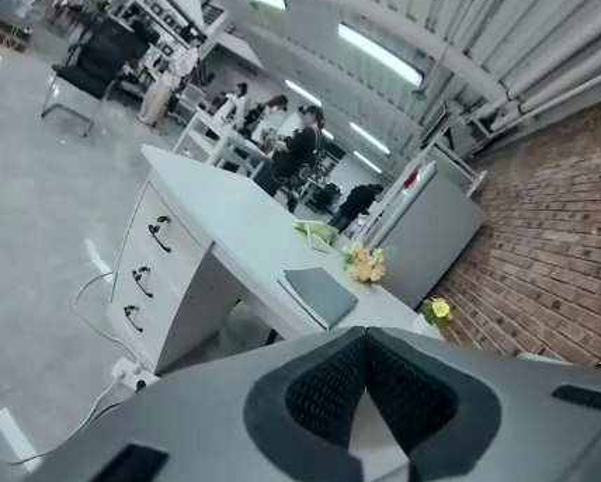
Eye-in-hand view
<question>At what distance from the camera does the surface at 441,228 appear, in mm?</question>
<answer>Roughly 1196 mm.</answer>
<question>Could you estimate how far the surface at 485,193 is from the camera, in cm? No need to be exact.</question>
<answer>Roughly 141 cm.</answer>
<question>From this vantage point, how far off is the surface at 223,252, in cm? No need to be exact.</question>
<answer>Roughly 52 cm.</answer>
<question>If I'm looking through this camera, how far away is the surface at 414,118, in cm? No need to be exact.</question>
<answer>Roughly 310 cm.</answer>
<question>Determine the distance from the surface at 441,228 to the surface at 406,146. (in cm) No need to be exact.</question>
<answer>Roughly 356 cm.</answer>
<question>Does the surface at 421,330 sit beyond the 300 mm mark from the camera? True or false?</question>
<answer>True.</answer>
